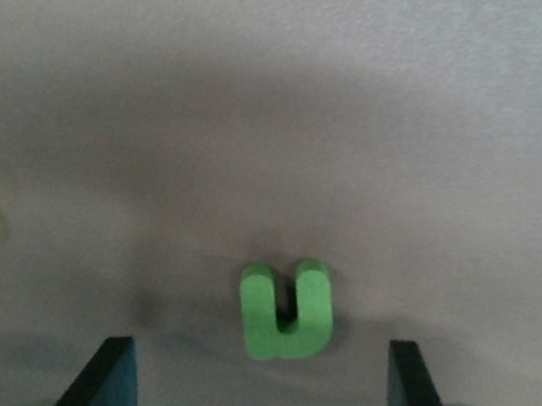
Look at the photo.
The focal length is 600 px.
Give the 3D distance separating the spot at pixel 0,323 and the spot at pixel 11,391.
2.0 cm
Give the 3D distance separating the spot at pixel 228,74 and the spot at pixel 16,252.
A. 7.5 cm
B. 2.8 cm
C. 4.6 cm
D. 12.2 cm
A
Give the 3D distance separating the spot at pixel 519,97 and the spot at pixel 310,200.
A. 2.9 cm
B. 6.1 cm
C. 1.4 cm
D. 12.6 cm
B
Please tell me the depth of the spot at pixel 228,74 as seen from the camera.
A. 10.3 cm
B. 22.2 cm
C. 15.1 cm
C
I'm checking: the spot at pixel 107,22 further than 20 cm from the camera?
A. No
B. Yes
A
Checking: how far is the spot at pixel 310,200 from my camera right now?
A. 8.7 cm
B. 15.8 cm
B
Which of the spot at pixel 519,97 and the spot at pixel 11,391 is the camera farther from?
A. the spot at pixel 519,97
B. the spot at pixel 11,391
B
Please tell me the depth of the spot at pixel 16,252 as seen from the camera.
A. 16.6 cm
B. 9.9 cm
A
